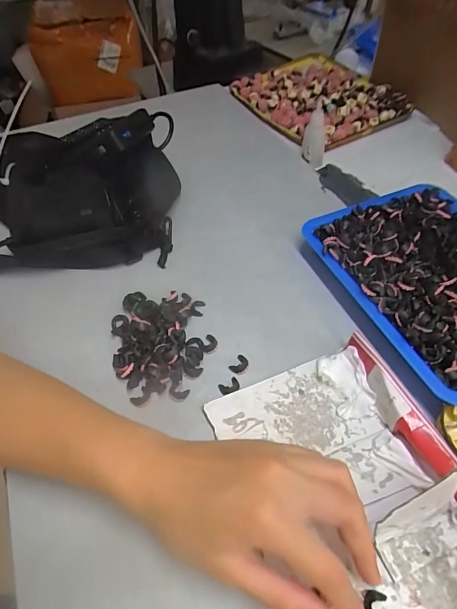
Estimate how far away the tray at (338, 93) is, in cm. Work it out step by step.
Edge pixels: (230, 85), (413, 111)
Actual size ≈ 29.5 cm
Size in pixels = √((413 - 230)² + (111 - 85)²) = 185 px
Focal length ≈ 370 px
Distance from the camera = focal length · actual size / size in pixels = 370 · 29.5 / 185 = 59.0 cm
